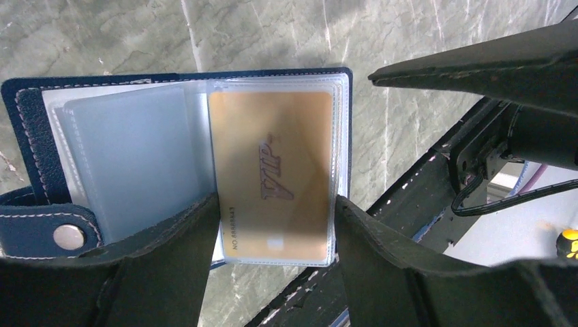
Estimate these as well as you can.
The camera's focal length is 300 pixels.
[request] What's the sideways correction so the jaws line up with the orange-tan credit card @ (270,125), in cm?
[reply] Left: 0.2 cm.
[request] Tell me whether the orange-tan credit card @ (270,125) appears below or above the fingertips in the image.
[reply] Above.
